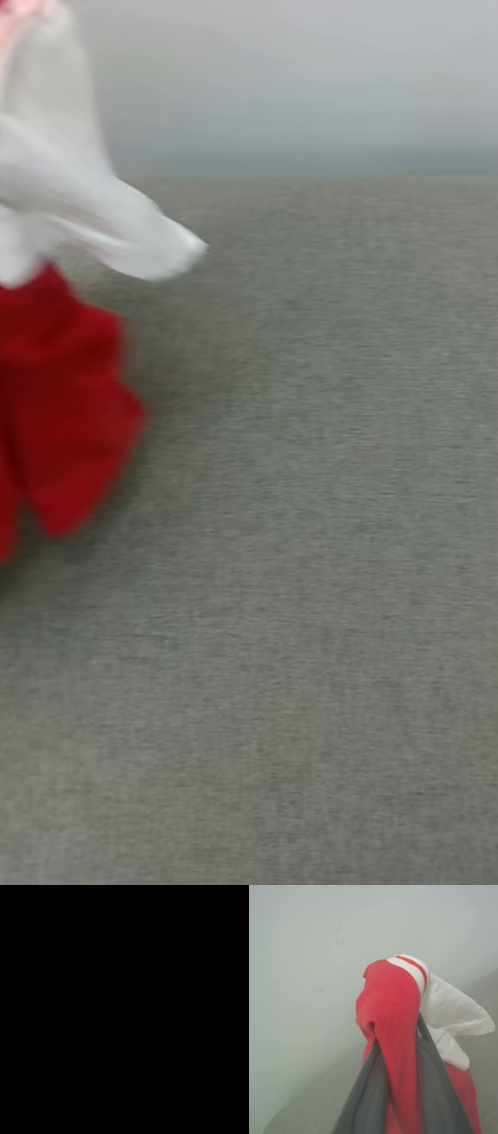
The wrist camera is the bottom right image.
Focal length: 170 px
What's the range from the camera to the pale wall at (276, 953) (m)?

about 0.428 metres

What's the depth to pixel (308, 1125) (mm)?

about 381 millimetres

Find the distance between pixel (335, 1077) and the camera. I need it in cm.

about 45.4 centimetres

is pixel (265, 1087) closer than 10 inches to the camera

nope

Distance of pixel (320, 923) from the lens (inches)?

about 16.1 inches

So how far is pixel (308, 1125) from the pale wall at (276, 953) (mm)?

about 377 millimetres

